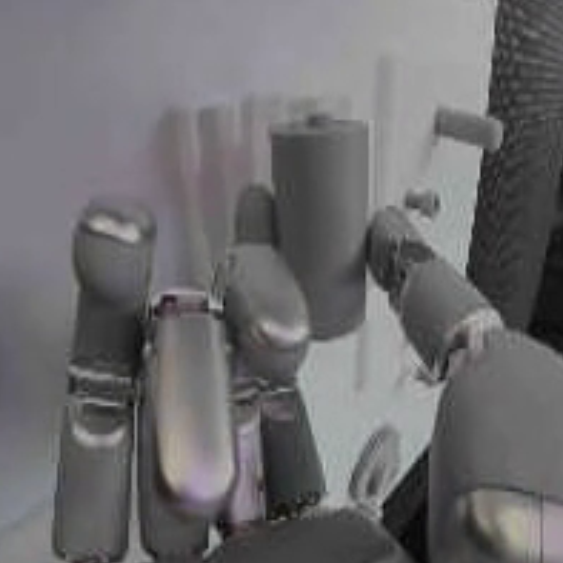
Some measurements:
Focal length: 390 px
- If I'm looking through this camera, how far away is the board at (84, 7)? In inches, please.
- ~3.8 in
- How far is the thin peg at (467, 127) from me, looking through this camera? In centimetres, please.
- ~20.2 cm
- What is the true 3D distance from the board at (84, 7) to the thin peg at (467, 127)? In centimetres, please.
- ~19.9 cm
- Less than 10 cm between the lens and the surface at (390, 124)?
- no
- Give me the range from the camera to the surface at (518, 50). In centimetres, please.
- ~31.2 cm
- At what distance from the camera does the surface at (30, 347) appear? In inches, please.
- ~4.5 in
